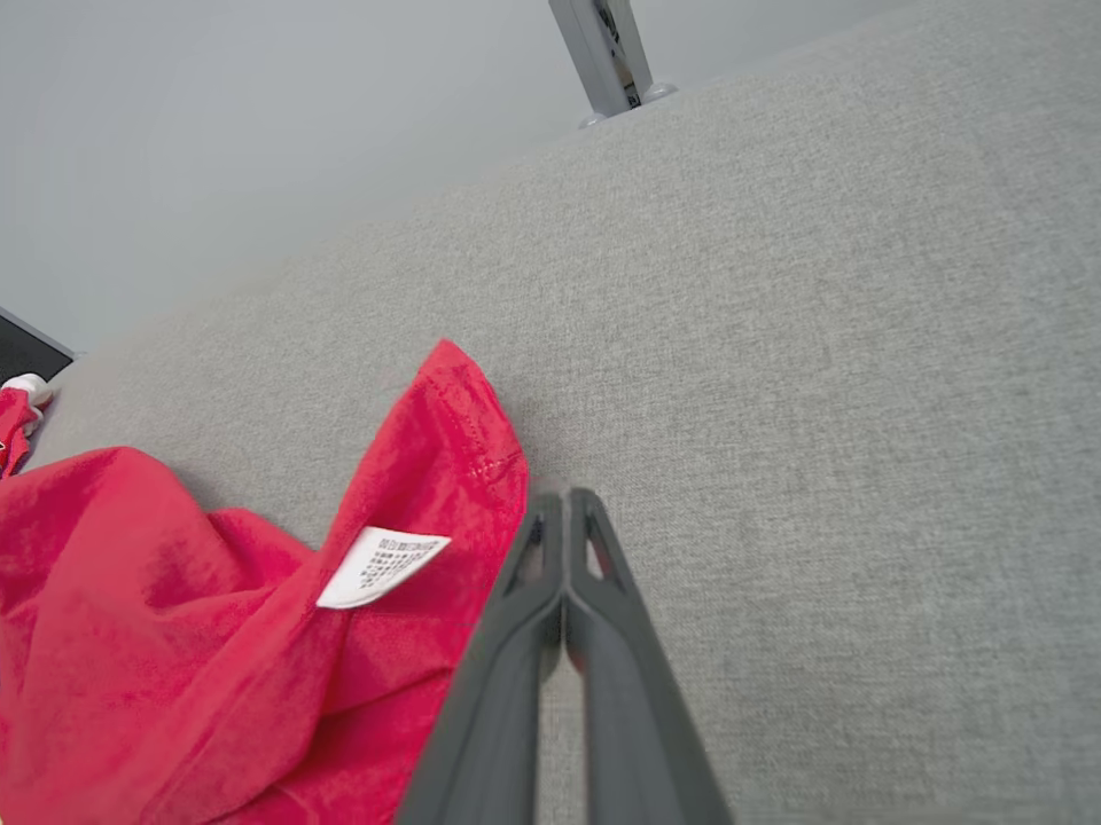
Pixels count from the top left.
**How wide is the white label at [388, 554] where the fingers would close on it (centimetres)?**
3.0 centimetres

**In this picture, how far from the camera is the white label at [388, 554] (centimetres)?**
15.2 centimetres

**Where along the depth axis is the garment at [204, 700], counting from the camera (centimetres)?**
15.9 centimetres

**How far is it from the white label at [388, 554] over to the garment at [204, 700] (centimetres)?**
7.1 centimetres

